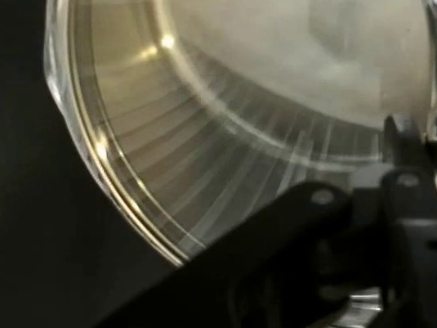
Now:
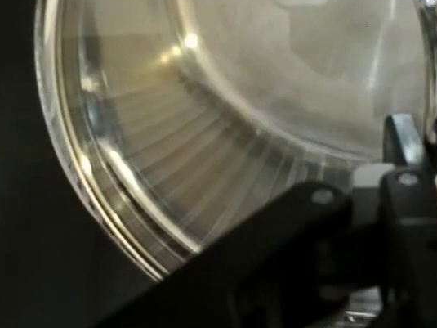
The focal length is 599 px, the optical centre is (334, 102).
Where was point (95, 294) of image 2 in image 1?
[88, 274]
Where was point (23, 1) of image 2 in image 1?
[26, 7]
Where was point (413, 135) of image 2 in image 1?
moved
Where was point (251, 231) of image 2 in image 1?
on the gripper
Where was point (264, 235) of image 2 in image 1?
on the gripper
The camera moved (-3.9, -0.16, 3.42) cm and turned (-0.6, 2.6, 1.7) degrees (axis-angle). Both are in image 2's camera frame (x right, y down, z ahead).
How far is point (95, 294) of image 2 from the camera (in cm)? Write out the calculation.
In image 1: (88, 274)
Lens distortion: small
With the camera's turn undone = (88, 274) rotated by (0.6, -2.6, -1.7) degrees = (62, 278)
Disparity in x = 62 - 95 = -33 px
Pixels from centre = 62 - 334 = -272 px
Depth = (focal length * move right - pixels from centre * move ahead) / disparity = (599 * (-3.9) - (-272) * 3.42) / (-33) = (-2336.1 - (-930.24)) / (-33) = -1405.86 / (-33) = 42.6 cm
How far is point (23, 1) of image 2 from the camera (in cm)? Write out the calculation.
In image 1: (26, 7)
Lens distortion: small
With the camera's turn undone = (26, 7) rotated by (0.6, -2.6, -1.7) degrees = (-13, 8)
Disparity in x = -13 - 23 = -36 px
Pixels from centre = -13 - 334 = -347 px
Depth = (focal length * move right - pixels from centre * move ahead) / disparity = (599 * (-3.9) - (-347) * 3.42) / (-36) = (-2336.1 - (-1186.74)) / (-36) = -1149.36 / (-36) = 31.9 cm
